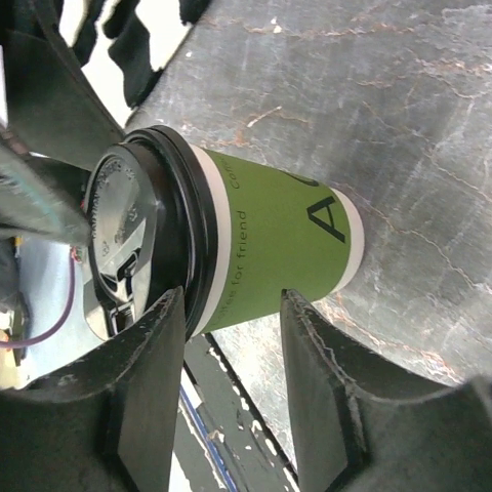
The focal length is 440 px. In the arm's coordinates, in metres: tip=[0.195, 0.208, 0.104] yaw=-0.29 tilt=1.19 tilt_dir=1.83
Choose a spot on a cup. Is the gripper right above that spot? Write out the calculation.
Cup: at (213, 224)
Where the gripper would land: (399, 286)
Error right in the image: about -0.012 m
Error up in the image: about 0.025 m
Image right, in the arm's axes = (cos(yaw), sin(yaw)) = (cos(-0.29), sin(-0.29)) = (0.958, -0.286)
Image up, in the arm's axes = (-sin(yaw), cos(yaw)) = (0.286, 0.958)
Move = error right * image right + error up * image up = -0.012 * (0.958, -0.286) + 0.025 * (0.286, 0.958) = (-0.004, 0.027) m
New position = tip + move = (0.195, 0.208) + (-0.004, 0.027) = (0.191, 0.235) m
Length of the move = sqrt((-0.004)^2 + 0.027^2) = 0.027 m
Lined up (within 0.02 m)? 0.027 >= 0.02, so no
